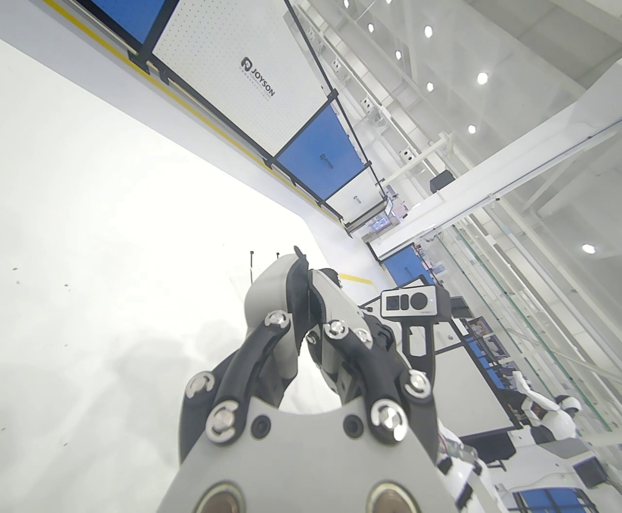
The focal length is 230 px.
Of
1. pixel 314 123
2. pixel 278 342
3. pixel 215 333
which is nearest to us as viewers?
pixel 278 342

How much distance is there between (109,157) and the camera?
26.7 centimetres

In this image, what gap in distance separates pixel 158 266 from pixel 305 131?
7.703 ft

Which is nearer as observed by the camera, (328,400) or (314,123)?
(328,400)

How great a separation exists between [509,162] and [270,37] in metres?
3.192

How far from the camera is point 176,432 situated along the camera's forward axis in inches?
7.17

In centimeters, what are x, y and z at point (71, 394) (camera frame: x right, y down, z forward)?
(-16.3, 8.4, 14.5)

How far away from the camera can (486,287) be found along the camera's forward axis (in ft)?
13.604

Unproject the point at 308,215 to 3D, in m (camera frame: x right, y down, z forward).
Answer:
(0.010, -0.671, 2.637)

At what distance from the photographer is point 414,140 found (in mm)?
4148

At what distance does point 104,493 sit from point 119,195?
0.910 ft

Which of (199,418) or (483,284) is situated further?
(483,284)

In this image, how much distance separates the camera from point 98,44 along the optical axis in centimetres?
120.2

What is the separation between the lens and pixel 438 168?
3.989 metres

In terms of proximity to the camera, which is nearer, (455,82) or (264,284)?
(264,284)

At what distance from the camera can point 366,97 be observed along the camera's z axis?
13.598 feet

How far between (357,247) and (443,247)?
187.8 cm

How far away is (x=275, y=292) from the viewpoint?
10.2cm

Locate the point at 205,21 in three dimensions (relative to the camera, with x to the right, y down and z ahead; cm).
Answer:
(-60.7, -147.8, 125.3)

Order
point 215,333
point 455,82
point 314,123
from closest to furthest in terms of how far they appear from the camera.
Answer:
point 215,333, point 314,123, point 455,82

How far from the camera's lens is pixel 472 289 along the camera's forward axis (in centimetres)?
418.2

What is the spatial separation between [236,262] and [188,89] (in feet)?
6.108

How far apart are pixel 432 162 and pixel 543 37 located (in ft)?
6.563
